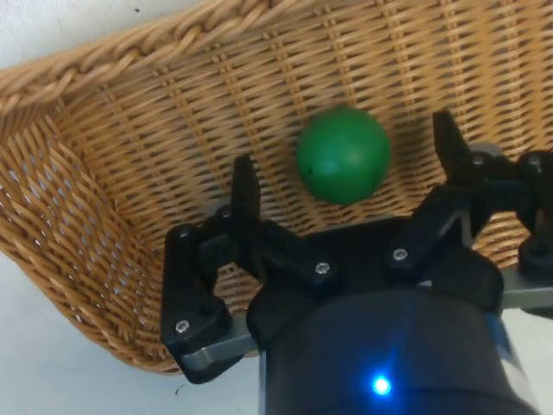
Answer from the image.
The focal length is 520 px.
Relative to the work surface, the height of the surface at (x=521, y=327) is 0in.
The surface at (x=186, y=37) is 2in above the work surface.
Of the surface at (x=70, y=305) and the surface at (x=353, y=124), the surface at (x=353, y=124) is lower.
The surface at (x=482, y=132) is 0in above the work surface.
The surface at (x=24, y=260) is 2in above the work surface.
